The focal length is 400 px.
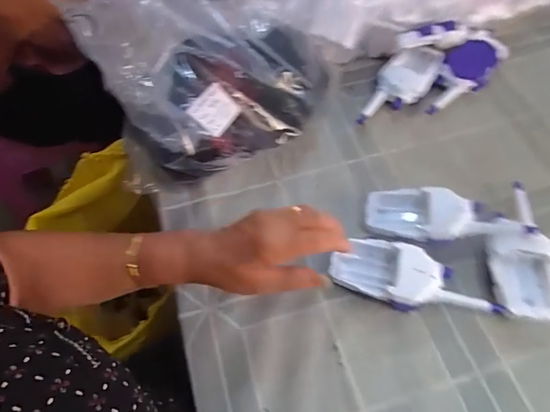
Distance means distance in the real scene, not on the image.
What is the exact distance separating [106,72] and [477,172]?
0.445 m

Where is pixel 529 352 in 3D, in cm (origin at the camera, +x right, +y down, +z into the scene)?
(24.3, 14.0, 37.8)

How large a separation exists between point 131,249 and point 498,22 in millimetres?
598

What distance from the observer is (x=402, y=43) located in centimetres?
55.7

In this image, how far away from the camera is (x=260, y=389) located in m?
0.375

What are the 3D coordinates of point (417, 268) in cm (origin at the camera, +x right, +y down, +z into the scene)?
(14.5, 6.3, 40.2)

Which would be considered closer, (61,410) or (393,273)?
(61,410)

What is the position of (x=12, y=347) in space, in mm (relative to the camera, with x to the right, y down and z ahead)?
(-157, 84, 236)

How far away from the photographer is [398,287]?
39.2 cm

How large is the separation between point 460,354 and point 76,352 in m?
0.334

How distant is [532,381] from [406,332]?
0.117 meters

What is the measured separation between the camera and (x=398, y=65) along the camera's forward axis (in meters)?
0.562

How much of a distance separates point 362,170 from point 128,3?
321 millimetres

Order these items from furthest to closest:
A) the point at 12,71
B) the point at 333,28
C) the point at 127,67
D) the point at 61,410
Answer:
the point at 12,71 → the point at 333,28 → the point at 127,67 → the point at 61,410

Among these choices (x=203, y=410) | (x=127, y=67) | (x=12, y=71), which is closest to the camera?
(x=203, y=410)

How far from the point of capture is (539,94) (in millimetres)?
543

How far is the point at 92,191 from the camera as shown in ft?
1.931

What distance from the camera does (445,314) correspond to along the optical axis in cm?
39.4

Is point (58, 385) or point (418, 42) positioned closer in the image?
point (58, 385)

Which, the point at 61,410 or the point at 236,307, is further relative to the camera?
the point at 236,307

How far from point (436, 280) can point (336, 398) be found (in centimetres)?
15.0

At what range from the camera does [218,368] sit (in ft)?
1.254

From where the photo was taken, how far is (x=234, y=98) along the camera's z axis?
437 millimetres
